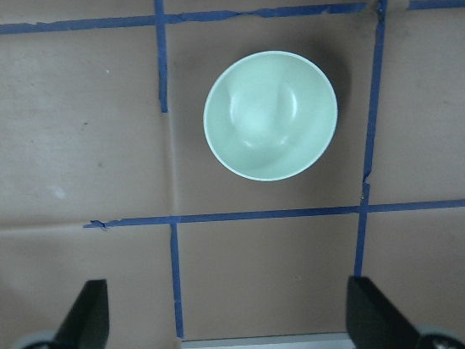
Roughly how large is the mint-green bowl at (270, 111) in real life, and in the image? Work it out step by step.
Actual size: about 13.6 cm
Edge pixels: (222, 163), (318, 67)
Size in pixels = sqrt((318 - 222)^2 + (163 - 67)^2) = 136 px
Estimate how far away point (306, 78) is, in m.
0.408
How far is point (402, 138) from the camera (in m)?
0.462
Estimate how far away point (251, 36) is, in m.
0.426
